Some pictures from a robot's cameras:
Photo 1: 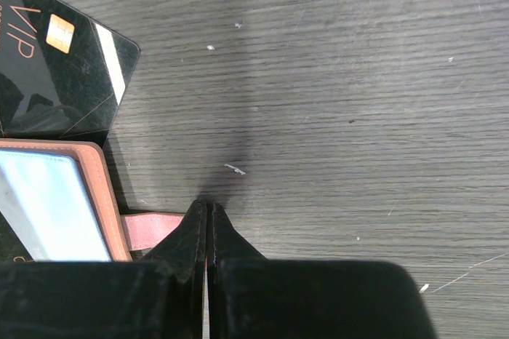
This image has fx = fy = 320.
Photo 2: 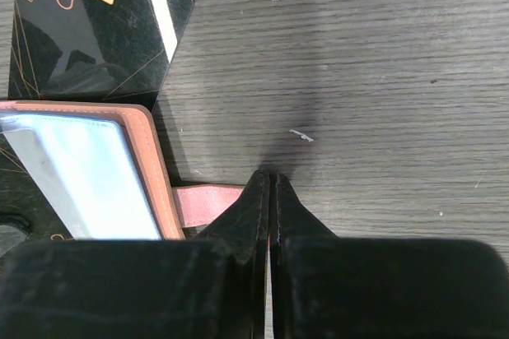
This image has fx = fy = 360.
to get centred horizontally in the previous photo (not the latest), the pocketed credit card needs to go right.
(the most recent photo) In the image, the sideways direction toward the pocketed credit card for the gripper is left.
